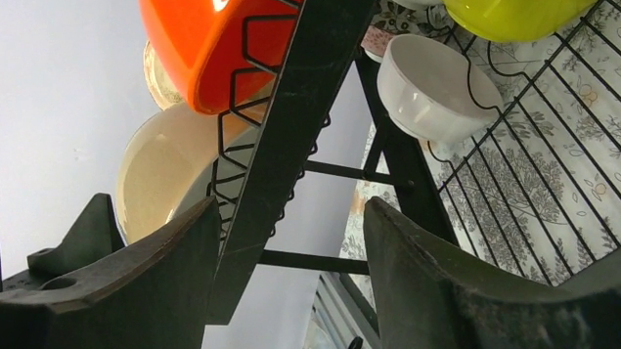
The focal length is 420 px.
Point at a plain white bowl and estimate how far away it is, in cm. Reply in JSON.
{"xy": [434, 110], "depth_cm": 32.9}
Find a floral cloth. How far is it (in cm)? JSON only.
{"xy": [596, 140], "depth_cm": 28.7}
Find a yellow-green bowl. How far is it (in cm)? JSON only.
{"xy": [501, 2], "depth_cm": 27.8}
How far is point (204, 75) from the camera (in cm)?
13.0
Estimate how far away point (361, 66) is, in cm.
52.2
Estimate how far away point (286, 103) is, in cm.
13.1
